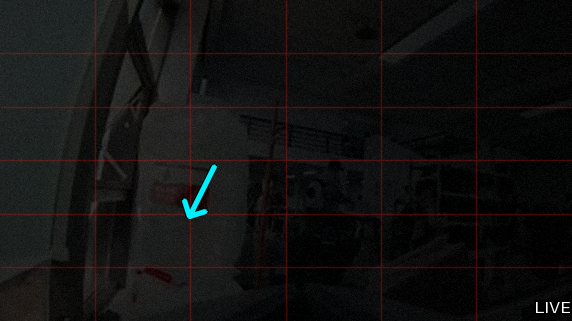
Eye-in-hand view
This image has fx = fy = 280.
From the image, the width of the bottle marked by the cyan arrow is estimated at 26.5 centimetres.
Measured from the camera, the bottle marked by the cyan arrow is 63.2 centimetres away.
